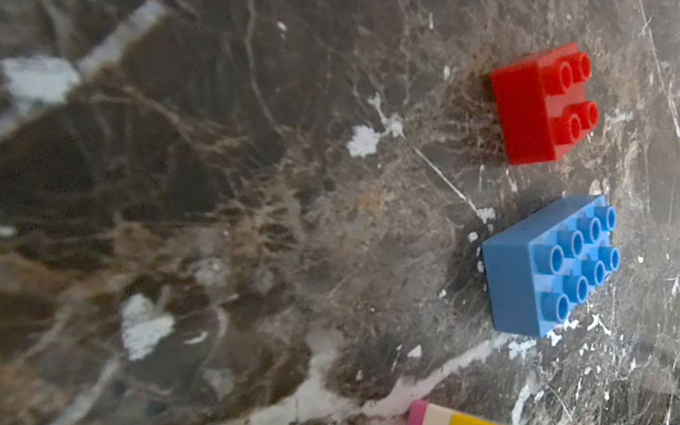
> Can you tell how far the point at 525,382 is from the camera in inches? Return JSON.
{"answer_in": 6.9}
> I want to know how far the blue brick at 544,263 is from the camera. (in inches) Return JSON.
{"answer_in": 5.7}
> How far is the red brick at 542,101 from me, looking through this camera in inches? Return JSON.
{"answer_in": 6.0}
> Which is closer to the camera if you compare the point at 666,424 and the point at 153,35? Return JSON.
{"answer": "point at 153,35"}
